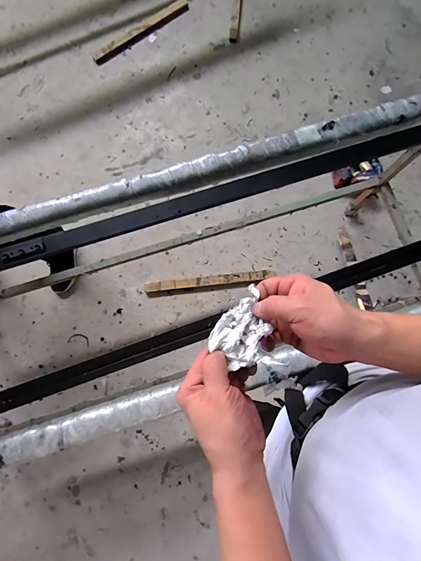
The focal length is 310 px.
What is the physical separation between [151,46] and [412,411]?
2.076 meters

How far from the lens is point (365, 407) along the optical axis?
1.071 feet

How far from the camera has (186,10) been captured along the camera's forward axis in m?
1.759

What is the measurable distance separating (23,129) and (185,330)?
159.2 cm

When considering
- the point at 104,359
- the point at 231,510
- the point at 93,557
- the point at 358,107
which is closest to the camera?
the point at 231,510

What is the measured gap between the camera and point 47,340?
1404 mm

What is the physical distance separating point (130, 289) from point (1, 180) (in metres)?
0.852

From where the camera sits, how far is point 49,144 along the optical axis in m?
1.577

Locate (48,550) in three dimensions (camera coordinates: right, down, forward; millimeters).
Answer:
(-655, 1090, 1270)

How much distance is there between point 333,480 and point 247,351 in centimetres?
14.3

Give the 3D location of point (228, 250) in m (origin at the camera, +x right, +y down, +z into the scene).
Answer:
(0.083, -0.140, 1.471)

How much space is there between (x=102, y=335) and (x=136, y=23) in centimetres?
172.2

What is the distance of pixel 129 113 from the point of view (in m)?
1.627

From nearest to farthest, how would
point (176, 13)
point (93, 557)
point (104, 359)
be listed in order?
point (104, 359) → point (93, 557) → point (176, 13)

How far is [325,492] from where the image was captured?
298 millimetres

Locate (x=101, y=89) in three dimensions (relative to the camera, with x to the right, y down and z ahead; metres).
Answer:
(-0.577, -1.006, 1.657)

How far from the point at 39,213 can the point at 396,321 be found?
0.707 meters

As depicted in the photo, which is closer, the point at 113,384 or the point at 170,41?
the point at 113,384

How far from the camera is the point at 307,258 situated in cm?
145.6

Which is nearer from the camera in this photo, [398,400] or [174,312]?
[398,400]

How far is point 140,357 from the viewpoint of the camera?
0.635m

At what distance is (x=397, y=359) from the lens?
12.80 inches

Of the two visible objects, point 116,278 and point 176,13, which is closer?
point 116,278
